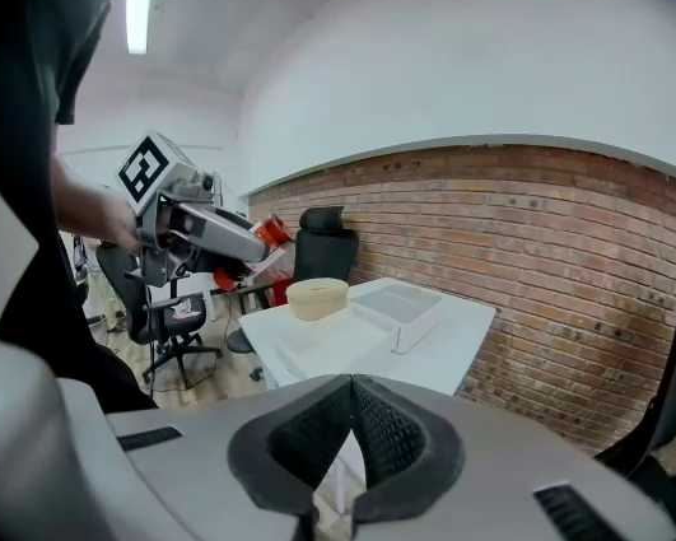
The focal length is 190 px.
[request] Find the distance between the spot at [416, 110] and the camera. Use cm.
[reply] Approximately 69.8 centimeters.
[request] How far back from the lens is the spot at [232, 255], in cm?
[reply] Approximately 17.7 centimeters.
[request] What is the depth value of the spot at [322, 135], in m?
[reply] Approximately 1.163 meters.
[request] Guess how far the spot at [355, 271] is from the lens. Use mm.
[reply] Approximately 1308 millimeters.
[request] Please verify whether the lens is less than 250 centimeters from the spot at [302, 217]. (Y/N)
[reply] Y.
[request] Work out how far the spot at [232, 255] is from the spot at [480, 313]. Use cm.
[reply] Approximately 82.7 centimeters.
